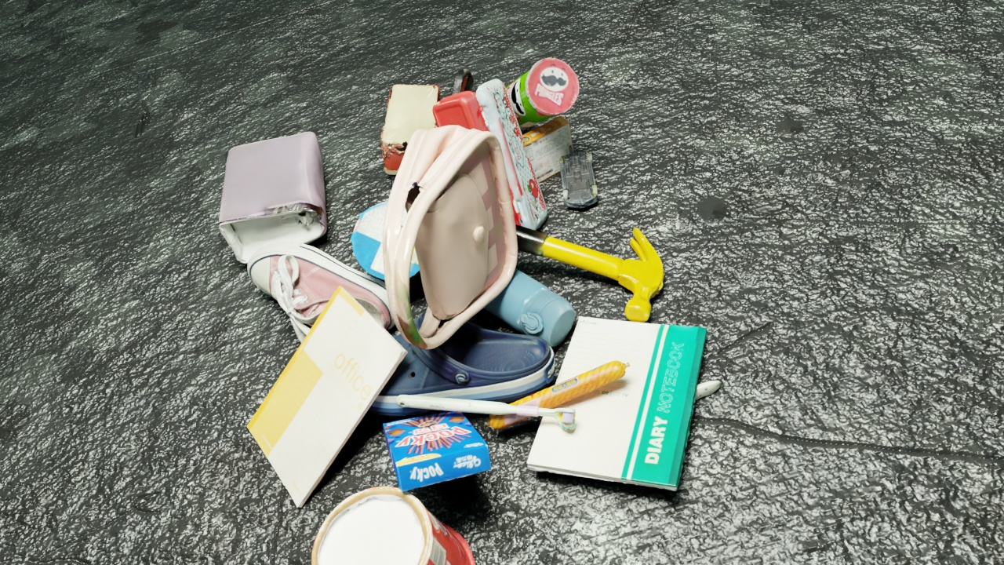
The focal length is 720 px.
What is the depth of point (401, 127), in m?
1.102
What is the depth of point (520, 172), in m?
0.902
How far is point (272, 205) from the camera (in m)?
1.035
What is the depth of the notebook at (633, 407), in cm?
76.0
